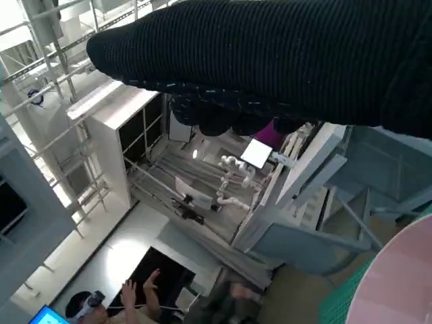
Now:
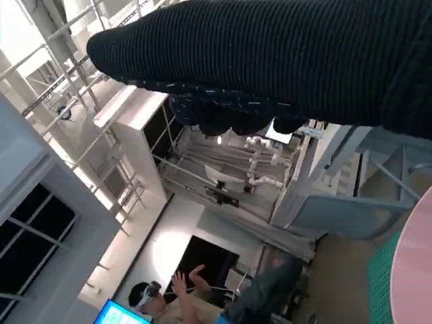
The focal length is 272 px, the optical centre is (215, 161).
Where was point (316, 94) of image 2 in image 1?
on the gripper
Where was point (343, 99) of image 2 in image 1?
on the gripper
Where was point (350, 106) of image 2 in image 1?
on the gripper
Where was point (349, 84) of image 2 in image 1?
on the gripper
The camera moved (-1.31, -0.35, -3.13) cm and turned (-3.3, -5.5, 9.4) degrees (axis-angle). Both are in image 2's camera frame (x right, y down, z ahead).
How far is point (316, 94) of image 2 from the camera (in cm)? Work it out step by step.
Same point in image 1: it moves with the camera, so can't triangulate
Depth by eye ≈ 6.9 cm
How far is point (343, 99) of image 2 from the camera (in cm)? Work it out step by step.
Same point in image 1: it moves with the camera, so can't triangulate
Depth by eye ≈ 6.6 cm
